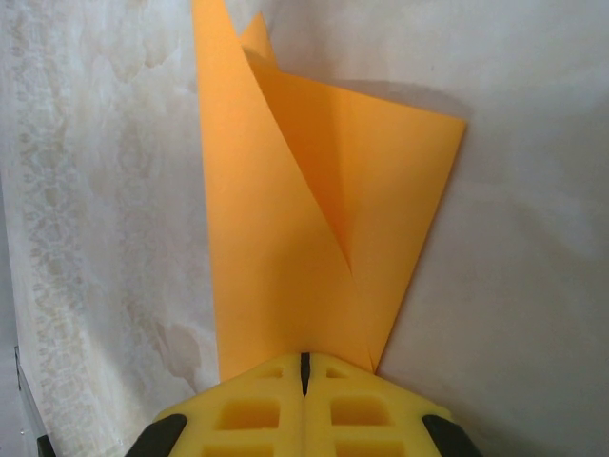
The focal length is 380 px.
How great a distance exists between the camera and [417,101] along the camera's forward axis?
69 millimetres

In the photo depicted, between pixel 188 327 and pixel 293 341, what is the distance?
0.230ft

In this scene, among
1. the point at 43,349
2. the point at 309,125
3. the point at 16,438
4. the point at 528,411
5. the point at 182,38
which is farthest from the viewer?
the point at 16,438

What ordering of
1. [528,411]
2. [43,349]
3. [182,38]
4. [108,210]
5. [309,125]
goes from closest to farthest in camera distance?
[528,411]
[309,125]
[182,38]
[108,210]
[43,349]

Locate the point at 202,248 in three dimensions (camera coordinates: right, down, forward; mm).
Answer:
(-36, 6, 132)

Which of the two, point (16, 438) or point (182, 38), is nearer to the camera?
point (182, 38)

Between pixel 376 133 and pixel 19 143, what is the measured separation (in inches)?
16.97

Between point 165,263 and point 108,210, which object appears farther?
point 108,210

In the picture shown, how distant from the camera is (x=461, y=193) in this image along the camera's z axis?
0.07 m

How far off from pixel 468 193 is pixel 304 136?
0.04 metres

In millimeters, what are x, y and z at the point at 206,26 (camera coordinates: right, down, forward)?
(-24, -49, 89)

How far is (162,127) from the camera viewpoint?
0.14 m

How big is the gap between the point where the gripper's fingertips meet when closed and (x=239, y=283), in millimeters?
29

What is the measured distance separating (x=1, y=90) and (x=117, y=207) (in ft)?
1.20

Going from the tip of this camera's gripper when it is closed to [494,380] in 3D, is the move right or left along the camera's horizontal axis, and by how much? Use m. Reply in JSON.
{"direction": "right", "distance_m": 0.032}

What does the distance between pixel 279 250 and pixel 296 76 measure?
0.131 ft

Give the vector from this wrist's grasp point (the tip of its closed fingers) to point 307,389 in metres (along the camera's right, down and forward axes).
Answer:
(0.000, -0.005, -0.021)

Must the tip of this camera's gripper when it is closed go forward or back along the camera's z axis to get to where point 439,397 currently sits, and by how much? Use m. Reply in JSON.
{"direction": "back", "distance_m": 0.021}

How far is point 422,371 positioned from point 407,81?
0.186 feet

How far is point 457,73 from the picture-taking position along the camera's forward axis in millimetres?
63

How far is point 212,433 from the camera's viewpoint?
0.06 meters

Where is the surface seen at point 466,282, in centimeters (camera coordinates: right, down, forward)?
(2.9, 0.9, 6.6)

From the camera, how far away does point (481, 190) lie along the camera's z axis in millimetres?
63

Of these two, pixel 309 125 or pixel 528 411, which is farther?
pixel 309 125

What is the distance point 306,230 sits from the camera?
0.277ft

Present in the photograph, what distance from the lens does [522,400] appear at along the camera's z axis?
0.202 ft

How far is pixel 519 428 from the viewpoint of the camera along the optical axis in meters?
0.06
